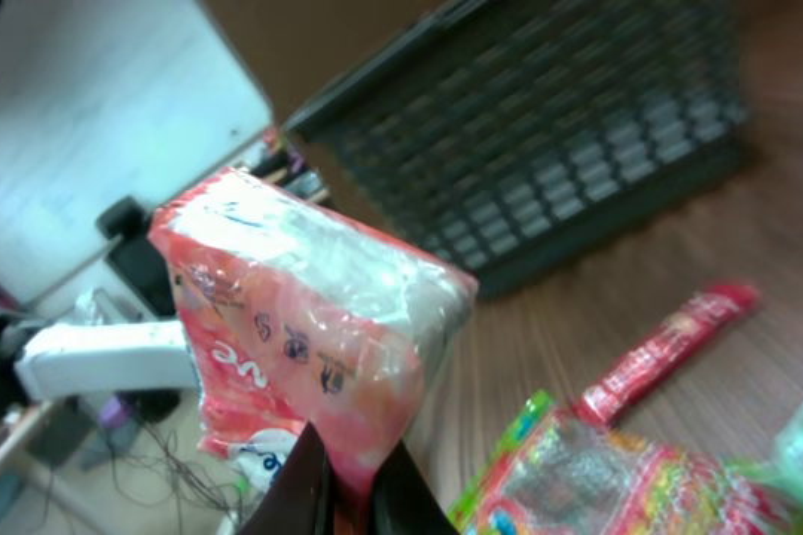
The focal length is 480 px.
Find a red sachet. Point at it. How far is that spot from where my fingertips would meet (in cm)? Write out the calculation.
Where the fingertips would meet: pixel (353, 442), depth ≈ 9.5 cm
Red sachet: pixel (726, 302), depth ≈ 34.7 cm
Ahead = object depth − fingertip depth = 34.7 − 9.5 = 25.2 cm
Right of the fingertips ≈ 27.1 cm
Down from the fingertips ≈ -0.8 cm
Total distance = √(ahead² + right² + down²) = √(25.2² + 27.1² + (-0.8)²) = 37.0 cm
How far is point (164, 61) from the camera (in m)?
2.593
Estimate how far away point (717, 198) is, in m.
0.443
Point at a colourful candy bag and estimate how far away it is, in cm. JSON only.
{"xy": [344, 306], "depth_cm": 7.2}
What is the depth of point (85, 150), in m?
2.830
